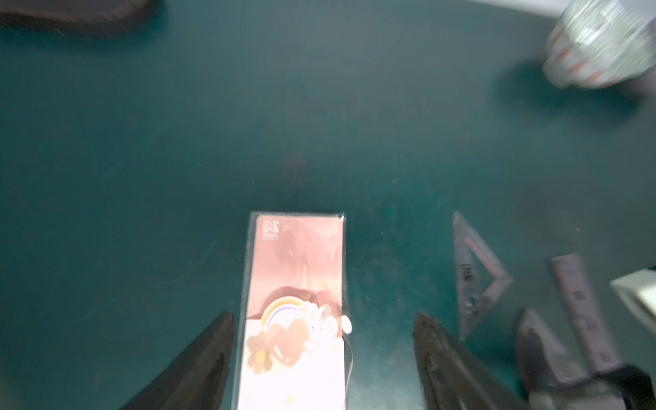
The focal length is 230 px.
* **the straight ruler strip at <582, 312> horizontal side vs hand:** right
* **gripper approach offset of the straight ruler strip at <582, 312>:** 3.7 in
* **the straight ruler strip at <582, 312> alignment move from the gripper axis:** right: 10.0 in / down: 4.2 in
